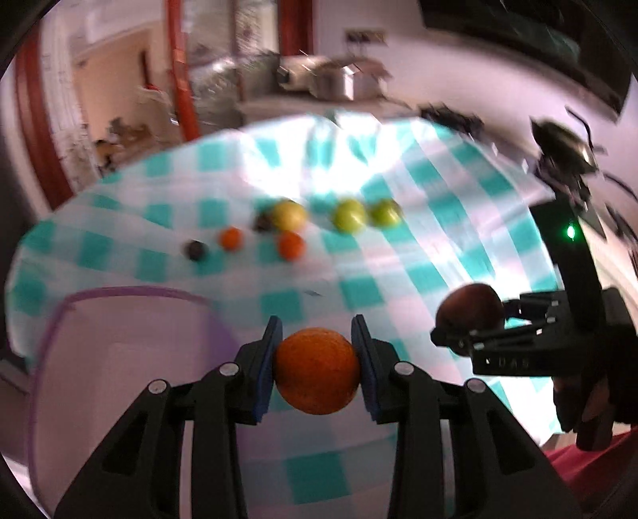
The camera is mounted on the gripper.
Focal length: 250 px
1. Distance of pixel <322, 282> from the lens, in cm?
35.7 centimetres
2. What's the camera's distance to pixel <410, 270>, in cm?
36.8 centimetres
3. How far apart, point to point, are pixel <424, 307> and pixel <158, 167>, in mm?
511 millimetres
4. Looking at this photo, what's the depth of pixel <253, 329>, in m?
0.303 metres
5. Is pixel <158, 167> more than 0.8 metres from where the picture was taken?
nope
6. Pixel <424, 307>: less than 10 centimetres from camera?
nope
